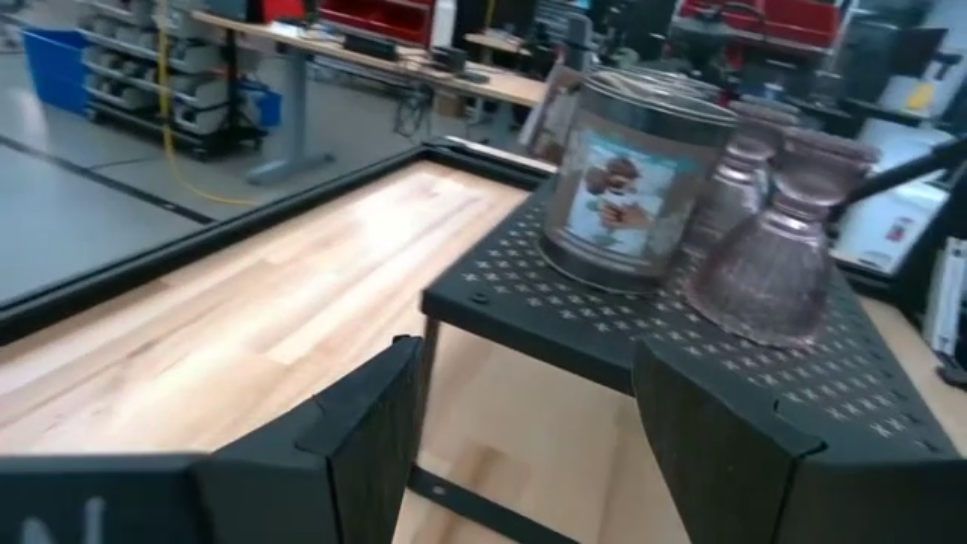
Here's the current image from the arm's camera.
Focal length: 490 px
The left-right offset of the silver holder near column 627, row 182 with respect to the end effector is 53 millimeters right.
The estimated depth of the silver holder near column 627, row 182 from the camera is 221 millimeters.
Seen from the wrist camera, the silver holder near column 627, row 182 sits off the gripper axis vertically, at 20 millimeters up.
